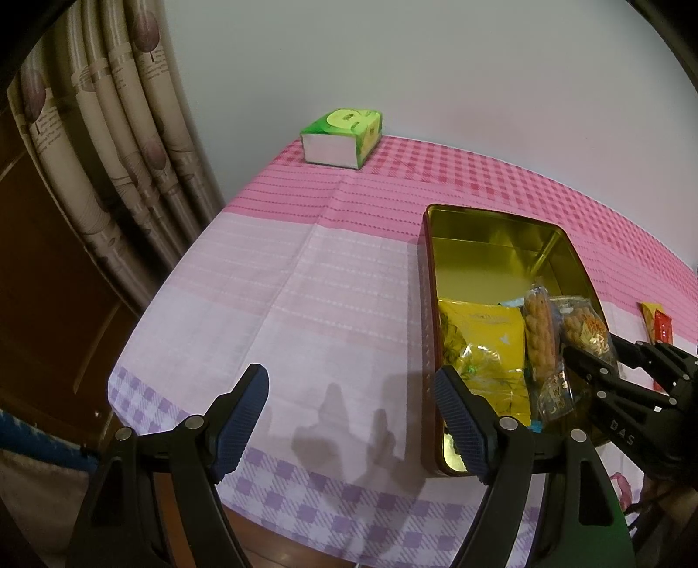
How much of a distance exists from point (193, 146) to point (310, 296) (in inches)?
28.17

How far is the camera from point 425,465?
6.36 inches

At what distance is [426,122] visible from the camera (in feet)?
1.36

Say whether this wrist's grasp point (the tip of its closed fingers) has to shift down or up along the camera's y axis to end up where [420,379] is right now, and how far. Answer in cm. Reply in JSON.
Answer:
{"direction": "down", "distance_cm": 3.1}

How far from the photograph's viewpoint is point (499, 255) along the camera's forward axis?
269 mm

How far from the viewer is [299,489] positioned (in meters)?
0.15

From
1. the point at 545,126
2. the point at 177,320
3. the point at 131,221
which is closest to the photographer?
the point at 177,320

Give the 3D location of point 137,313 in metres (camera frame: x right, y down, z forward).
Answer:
(-0.621, 0.050, 0.604)

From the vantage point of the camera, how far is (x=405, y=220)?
1.010ft

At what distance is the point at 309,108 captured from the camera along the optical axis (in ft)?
1.50

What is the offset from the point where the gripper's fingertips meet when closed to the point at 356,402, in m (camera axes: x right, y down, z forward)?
(0.006, 0.046, 0.062)

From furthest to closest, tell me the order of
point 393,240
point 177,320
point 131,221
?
point 131,221
point 393,240
point 177,320

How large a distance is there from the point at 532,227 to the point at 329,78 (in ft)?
1.47

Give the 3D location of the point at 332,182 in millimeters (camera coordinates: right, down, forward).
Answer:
(-24, -162, 361)

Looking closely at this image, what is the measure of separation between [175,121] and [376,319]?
72.9cm

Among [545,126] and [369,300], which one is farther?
[545,126]

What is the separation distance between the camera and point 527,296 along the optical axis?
181mm

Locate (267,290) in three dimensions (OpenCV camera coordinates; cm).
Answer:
(-8.0, -0.6, 25.6)

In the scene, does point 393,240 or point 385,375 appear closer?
point 385,375

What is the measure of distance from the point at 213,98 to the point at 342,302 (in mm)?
643

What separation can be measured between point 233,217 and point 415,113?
37.6cm

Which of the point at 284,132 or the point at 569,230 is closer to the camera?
the point at 569,230

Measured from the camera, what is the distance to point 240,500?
5.69 inches

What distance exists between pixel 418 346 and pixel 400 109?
44.1 centimetres

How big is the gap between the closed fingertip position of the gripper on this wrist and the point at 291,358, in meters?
0.10

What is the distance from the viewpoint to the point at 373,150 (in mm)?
416

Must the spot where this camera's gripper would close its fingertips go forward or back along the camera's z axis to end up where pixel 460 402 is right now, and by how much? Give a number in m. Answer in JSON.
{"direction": "back", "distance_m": 0.049}
